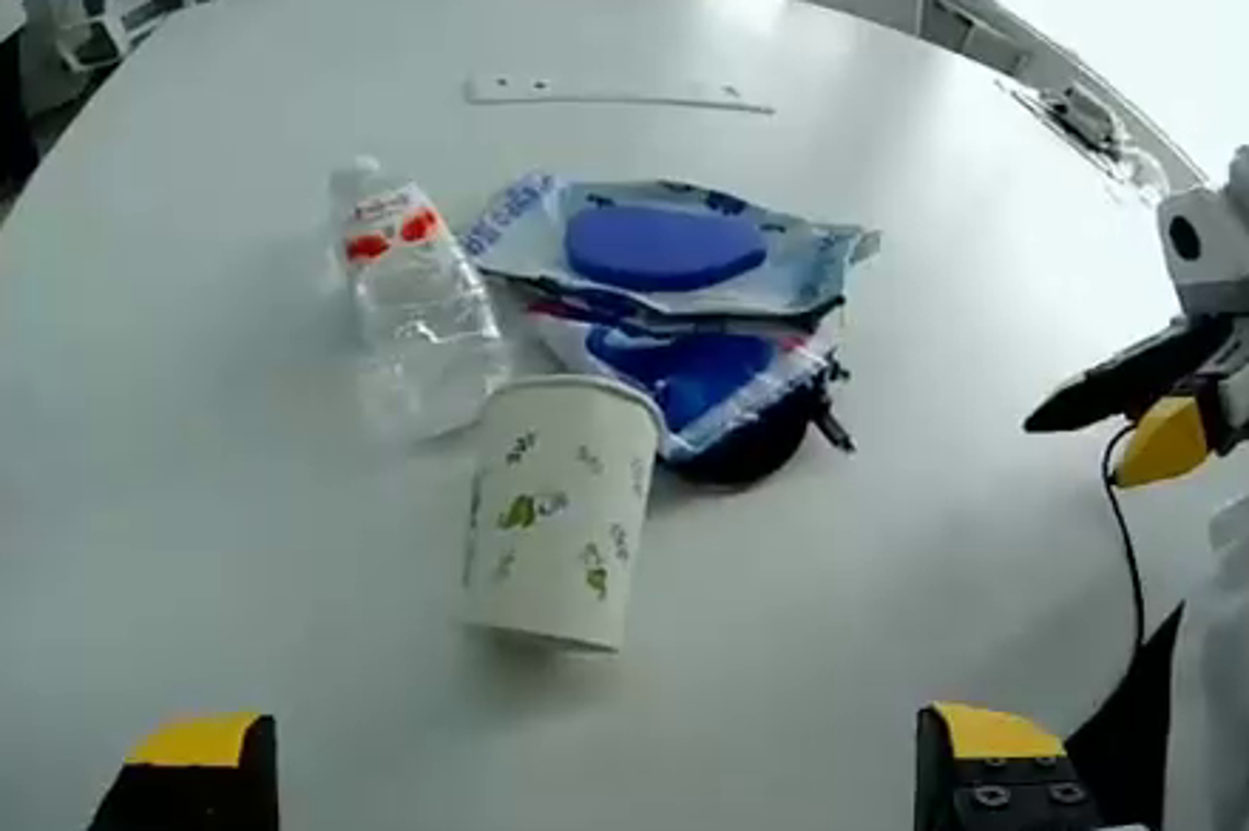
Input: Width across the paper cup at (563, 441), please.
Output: 56 millimetres
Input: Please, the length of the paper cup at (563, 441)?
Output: 82 millimetres
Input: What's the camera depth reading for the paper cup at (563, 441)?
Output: 187 millimetres
